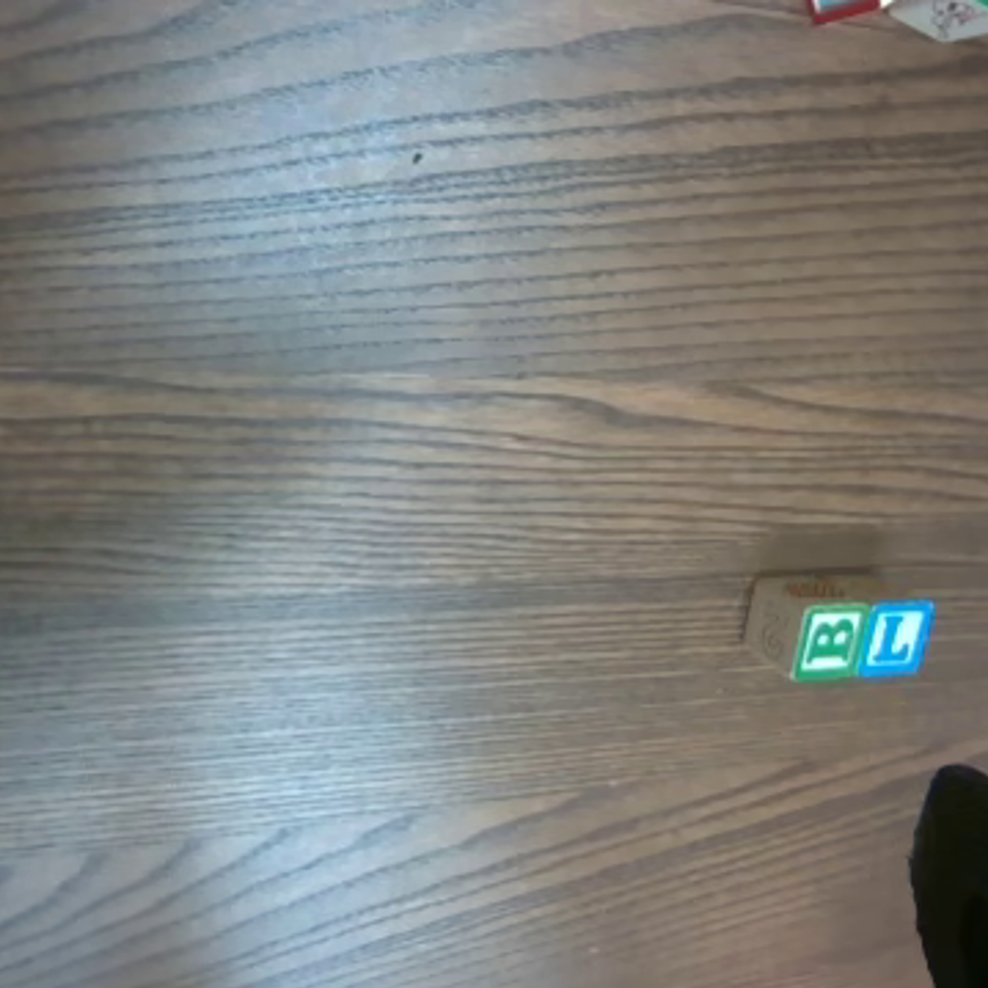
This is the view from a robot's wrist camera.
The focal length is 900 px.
For the green-faced block @ <835, 620> to switch to the other side of the gripper, must it move right or left in the camera's view? -> left
If the image were cropped to keep only x >= width / 2, would the green-faced block @ <835, 620> be cut out? -> no
